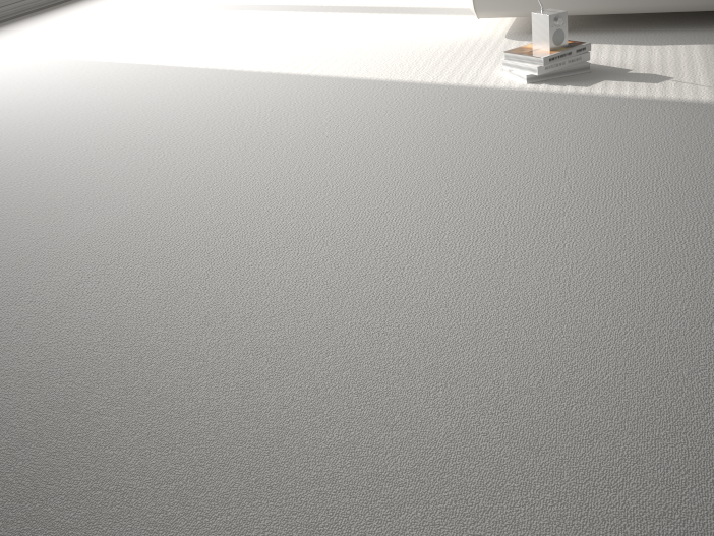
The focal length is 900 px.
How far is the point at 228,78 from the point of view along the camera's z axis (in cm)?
361

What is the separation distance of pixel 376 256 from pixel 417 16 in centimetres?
274

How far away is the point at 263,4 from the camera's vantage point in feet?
17.0

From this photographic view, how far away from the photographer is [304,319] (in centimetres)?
178

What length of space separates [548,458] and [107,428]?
709 millimetres

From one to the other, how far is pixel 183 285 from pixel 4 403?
47 centimetres

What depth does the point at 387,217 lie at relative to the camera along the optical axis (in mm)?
2190

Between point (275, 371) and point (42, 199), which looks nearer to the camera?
point (275, 371)

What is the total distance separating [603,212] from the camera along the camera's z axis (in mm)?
2096

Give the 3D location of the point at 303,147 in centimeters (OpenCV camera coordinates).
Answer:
(-16, -37, 272)

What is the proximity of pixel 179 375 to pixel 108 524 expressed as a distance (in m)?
0.37

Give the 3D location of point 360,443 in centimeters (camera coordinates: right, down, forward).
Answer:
(1, 27, 142)

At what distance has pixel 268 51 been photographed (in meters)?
4.01

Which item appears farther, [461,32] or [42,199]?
[461,32]

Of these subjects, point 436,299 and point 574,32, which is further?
point 574,32

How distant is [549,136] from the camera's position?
8.54 feet

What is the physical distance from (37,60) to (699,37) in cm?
304

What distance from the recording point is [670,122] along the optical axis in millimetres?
2617

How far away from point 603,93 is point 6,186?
1912mm

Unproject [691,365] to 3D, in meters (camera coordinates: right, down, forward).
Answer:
(0.55, 0.16, 1.52)

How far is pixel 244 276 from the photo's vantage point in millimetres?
1976

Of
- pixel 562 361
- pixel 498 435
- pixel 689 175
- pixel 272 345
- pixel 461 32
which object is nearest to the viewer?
pixel 498 435

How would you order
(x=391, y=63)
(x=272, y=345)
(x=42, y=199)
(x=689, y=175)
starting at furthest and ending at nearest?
(x=391, y=63)
(x=42, y=199)
(x=689, y=175)
(x=272, y=345)
